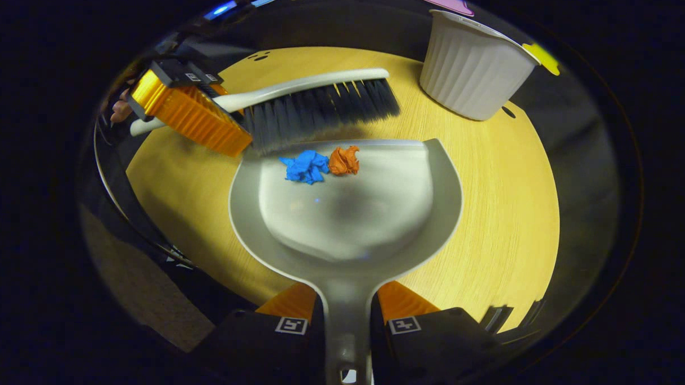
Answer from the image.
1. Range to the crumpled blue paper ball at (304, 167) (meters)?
Around 0.180 m
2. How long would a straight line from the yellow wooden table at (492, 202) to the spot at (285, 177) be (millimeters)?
Around 269 mm
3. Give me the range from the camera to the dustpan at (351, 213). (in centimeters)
Around 17.6 cm
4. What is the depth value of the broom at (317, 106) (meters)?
Around 0.135 m
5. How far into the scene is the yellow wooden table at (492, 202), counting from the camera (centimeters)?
Around 18.3 cm
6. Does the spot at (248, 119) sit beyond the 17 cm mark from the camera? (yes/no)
No
